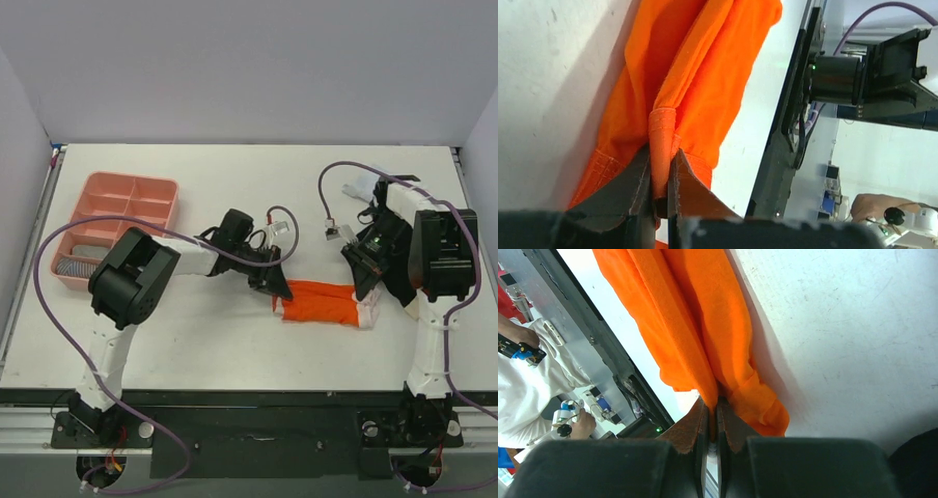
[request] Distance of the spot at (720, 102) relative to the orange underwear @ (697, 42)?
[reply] around 4.5 cm
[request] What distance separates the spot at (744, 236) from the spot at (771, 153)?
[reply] around 36.6 cm
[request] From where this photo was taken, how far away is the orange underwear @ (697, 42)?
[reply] around 14.7 cm
